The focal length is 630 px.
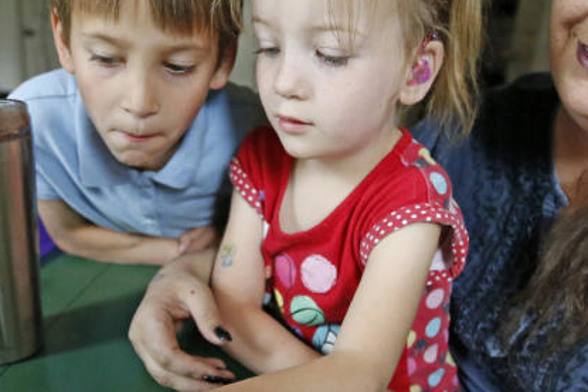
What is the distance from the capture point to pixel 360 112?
768mm

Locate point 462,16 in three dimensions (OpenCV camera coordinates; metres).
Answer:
(0.21, -0.22, 0.82)

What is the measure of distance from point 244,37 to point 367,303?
46 cm

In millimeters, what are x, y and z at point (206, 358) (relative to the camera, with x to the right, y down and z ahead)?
(-116, 215, 797)

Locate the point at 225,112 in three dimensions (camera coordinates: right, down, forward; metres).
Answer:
(-0.12, -0.14, 1.11)

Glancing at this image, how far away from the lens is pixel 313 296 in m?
0.90

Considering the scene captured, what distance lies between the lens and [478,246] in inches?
41.6

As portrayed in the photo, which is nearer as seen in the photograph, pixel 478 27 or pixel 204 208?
pixel 478 27

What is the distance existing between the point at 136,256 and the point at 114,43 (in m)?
0.39

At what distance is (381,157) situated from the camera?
87 cm

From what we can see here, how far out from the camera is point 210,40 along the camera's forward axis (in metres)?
0.95

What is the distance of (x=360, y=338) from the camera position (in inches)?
27.8

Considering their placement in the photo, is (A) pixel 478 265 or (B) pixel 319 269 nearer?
(B) pixel 319 269

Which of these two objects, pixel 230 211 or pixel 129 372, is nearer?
pixel 129 372

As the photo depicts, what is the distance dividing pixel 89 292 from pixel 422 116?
2.04ft

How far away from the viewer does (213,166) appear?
1099 millimetres

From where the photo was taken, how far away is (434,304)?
2.99ft

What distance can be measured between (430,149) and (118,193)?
57cm

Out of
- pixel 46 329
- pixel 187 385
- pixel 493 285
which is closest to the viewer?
pixel 187 385

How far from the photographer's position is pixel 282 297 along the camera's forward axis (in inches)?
37.2

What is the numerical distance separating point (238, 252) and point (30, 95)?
514 millimetres

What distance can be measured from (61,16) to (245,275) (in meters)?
0.49

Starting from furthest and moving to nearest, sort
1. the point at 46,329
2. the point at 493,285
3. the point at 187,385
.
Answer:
the point at 493,285 > the point at 46,329 > the point at 187,385
